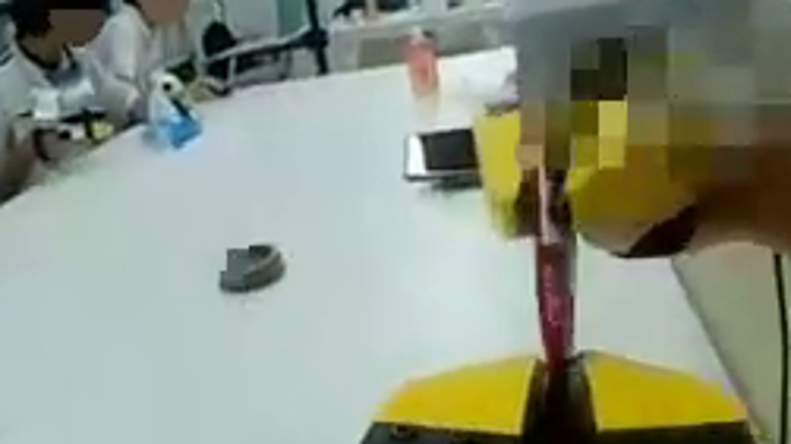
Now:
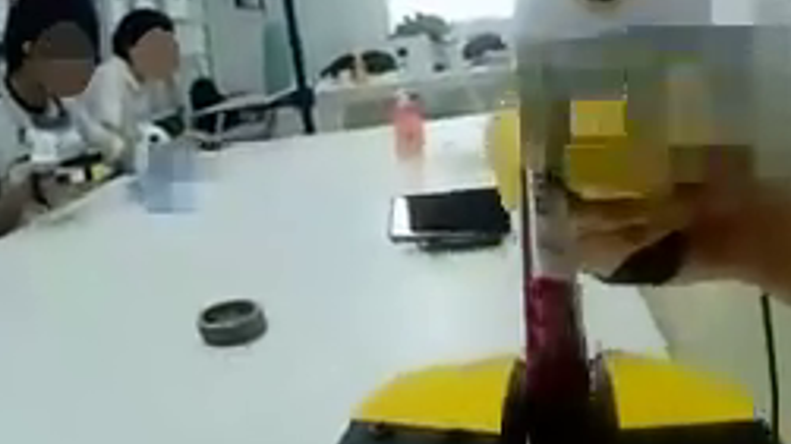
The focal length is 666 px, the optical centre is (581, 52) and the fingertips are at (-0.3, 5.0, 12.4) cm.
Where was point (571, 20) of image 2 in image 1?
out of view
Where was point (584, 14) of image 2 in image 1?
out of view
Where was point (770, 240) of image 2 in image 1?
[777, 202]
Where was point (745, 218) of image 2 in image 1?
[750, 182]
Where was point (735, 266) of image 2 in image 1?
[745, 229]
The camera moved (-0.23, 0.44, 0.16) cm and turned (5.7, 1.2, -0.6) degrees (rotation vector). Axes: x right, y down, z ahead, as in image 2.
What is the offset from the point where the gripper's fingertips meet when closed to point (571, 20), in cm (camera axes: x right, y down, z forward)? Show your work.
In image 1: out of view, so can't triangulate
Estimated depth: about 26.1 cm
Right of the camera = (x - centre x) * depth / focal length = (571 - 581) * 26.1 / 666 = -0.4 cm
Down from the camera = (y - centre y) * depth / focal length = (20 - 52) * 26.1 / 666 = -1.3 cm
Offset = (right, down, depth) - fingertips = (-0.4, -1.3, 26.1) - (-0.3, 5.0, 12.4) = (-0.1, -6.3, 13.7) cm
Between the fingers? no
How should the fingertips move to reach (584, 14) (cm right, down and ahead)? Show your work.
In image 1: out of view, so can't triangulate
Estimated depth: about 26.1 cm
Right of the camera = (x - centre x) * depth / focal length = (584 - 581) * 26.1 / 666 = 0.1 cm
Down from the camera = (y - centre y) * depth / focal length = (14 - 52) * 26.1 / 666 = -1.5 cm
Offset = (right, down, depth) - fingertips = (0.1, -1.5, 26.1) - (-0.3, 5.0, 12.4) = (0.4, -6.5, 13.7) cm
Between the fingers? no
